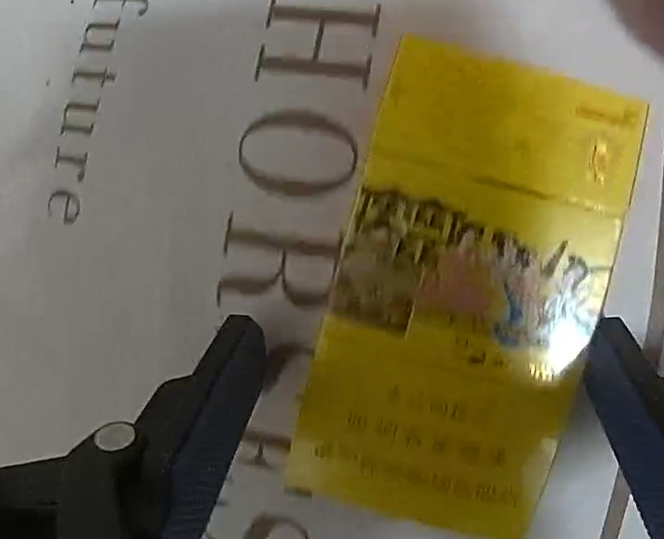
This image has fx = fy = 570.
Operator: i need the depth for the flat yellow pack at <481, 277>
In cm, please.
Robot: Approximately 10.4 cm
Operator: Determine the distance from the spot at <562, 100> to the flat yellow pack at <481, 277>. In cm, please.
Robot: Approximately 3.8 cm
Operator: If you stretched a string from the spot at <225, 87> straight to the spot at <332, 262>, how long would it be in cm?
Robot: Approximately 4.7 cm
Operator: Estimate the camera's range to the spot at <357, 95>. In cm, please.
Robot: Approximately 11.8 cm
